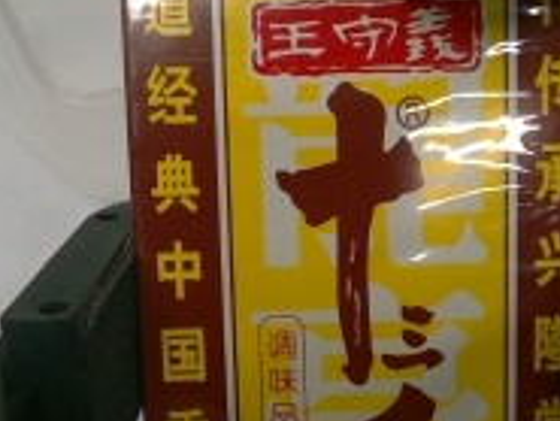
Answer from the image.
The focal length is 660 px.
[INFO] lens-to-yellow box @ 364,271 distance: 3.0 in
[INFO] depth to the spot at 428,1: 2.8 in
